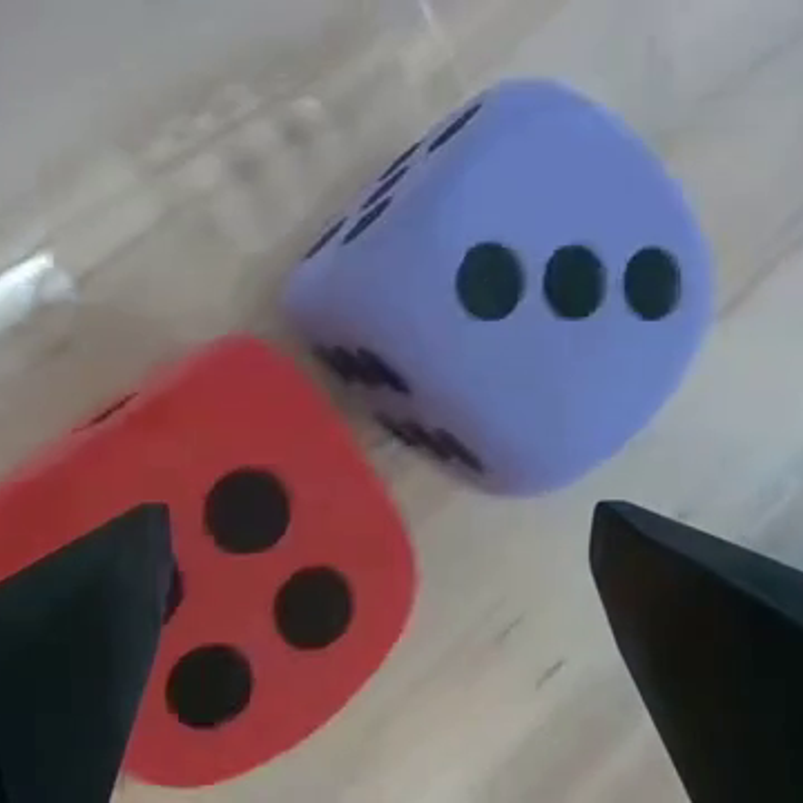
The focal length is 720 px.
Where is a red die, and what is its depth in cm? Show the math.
Position in the image: (224, 442)
Edge pixels: (96, 418), (328, 717)
Apparent size = √((328 - 96)² + (717 - 418)²) = 378 px
Real size ≈ 7.9 cm
Depth = focal length · real size / apparent size = 720 · 7.9 / 378 = 15.0 cm
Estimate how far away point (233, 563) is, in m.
0.140
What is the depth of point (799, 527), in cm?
30.7
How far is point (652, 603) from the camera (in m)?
0.091
